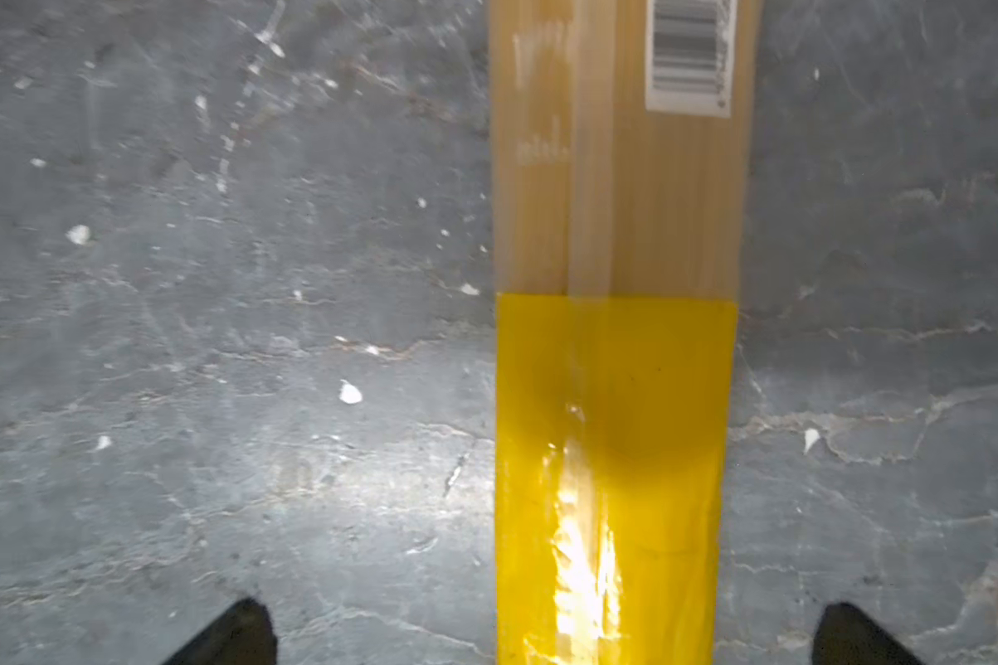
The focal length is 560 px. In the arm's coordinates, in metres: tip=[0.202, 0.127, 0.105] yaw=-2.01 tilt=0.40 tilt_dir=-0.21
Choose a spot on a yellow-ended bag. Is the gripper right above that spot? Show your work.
Yellow-ended bag: at (611, 367)
Going straight down, the gripper lands at: (575, 496)
Error right in the image ~ 0.009 m
Error up in the image ~ 0.033 m
Image right, in the arm's axes = (cos(yaw), sin(yaw)) = (cos(-2.01), sin(-2.01)) = (-0.425, -0.905)
Image up, in the arm's axes = (-sin(yaw), cos(yaw)) = (0.905, -0.425)
Move = error right * image right + error up * image up = 0.009 * (-0.425, -0.905) + 0.033 * (0.905, -0.425) = (0.026, -0.022) m
New position = tip + move = (0.202, 0.127) + (0.026, -0.022) = (0.228, 0.105) m
Distance to move = sqrt(0.026**2 + (-0.022)**2) = 0.034 m
Lined up (within 0.02 m)? 0.034 >= 0.02, so no
